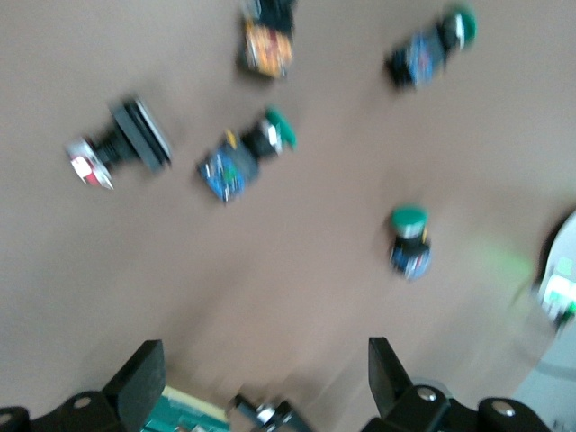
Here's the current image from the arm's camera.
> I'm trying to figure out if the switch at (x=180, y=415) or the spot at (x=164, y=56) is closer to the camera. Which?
spot at (x=164, y=56)
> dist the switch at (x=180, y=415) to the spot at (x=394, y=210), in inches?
11.6
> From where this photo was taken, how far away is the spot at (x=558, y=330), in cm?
65.2
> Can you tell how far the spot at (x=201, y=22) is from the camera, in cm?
25.1
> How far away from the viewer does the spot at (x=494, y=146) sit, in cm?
42.1
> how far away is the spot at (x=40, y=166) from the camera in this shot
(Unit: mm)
239
